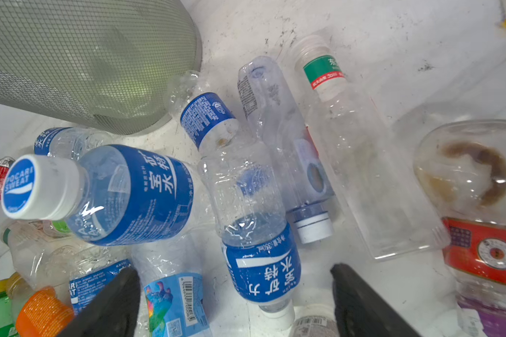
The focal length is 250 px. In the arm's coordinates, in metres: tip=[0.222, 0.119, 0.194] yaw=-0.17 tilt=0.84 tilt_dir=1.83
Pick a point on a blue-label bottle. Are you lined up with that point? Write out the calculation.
Blue-label bottle: pixel (259, 276)
Spot straight below the gripper: (294, 241)
Gap right in the image ≈ -0.026 m
Gap up in the image ≈ -0.025 m
Image right, in the arm's axes = (cos(yaw), sin(yaw)) = (cos(-0.17), sin(-0.17)) = (0.986, -0.169)
Image up, in the arm's axes = (-sin(yaw), cos(yaw)) = (0.169, 0.986)
Move = gap right × image right + gap up × image up = -0.026 × (0.986, -0.169) + (-0.025) × (0.169, 0.986) = (-0.030, -0.020) m
Target = tip + move = (0.222, 0.119) + (-0.030, -0.020) = (0.192, 0.099) m
Length of the move = √((-0.030)² + (-0.020)²) = 0.036 m
Lined up (within 0.02 m)? 0.036 ≥ 0.02, so no
